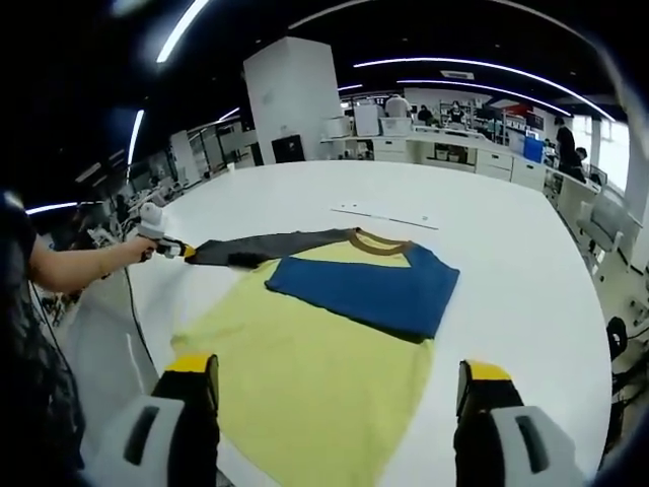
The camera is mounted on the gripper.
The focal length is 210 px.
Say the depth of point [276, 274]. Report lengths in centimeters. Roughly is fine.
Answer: 38
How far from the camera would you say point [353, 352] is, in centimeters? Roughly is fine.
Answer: 25
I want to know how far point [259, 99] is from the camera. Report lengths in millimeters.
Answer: 2459
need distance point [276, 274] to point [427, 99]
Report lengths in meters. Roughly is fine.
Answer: 6.31
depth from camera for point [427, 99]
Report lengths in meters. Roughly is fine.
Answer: 4.15
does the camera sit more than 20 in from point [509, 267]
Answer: No
